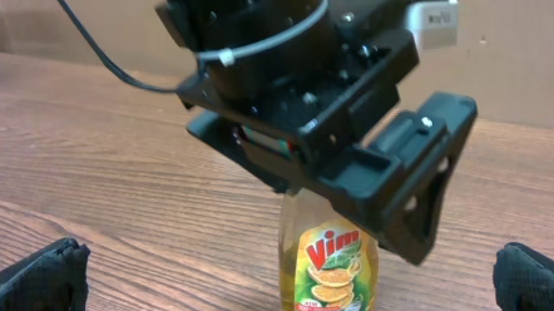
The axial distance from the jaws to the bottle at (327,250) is 94 millimeters.
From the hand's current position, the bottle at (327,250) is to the right.
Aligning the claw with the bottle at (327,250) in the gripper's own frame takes 14 millimeters to the right and 85 millimeters down.
